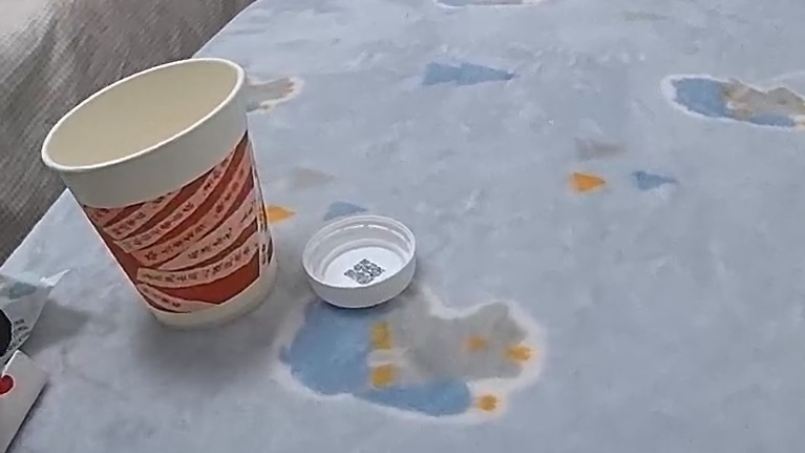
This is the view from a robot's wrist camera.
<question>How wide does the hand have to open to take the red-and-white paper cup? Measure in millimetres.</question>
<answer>I'd say 57 millimetres.</answer>
